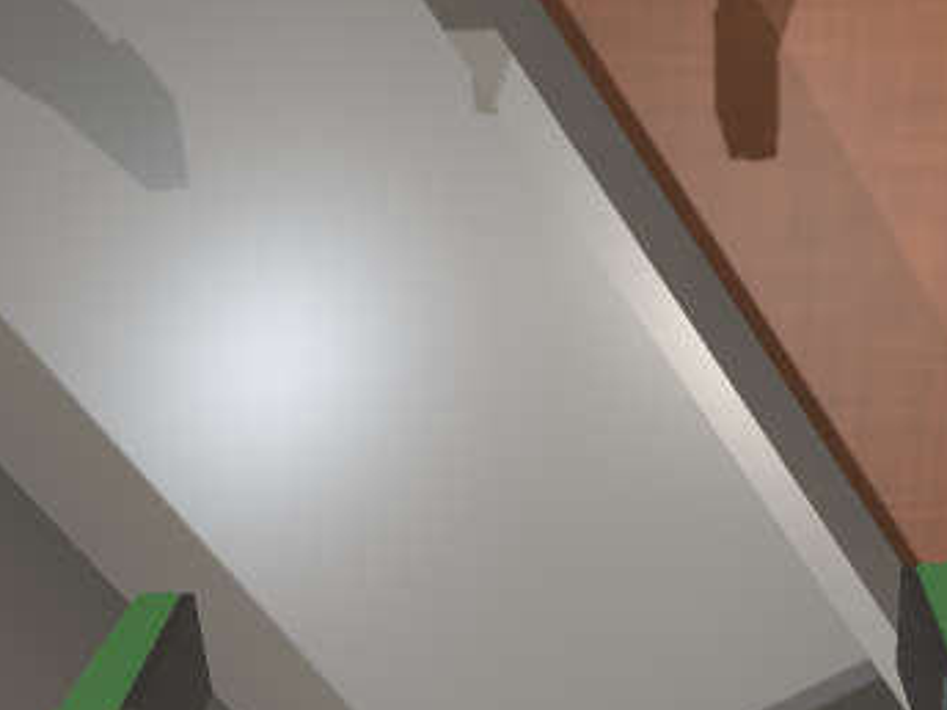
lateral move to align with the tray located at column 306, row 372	Left 0.05m.
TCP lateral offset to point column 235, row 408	Left 0.07m.
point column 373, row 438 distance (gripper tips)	0.10m.
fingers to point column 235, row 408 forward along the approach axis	0.09m.
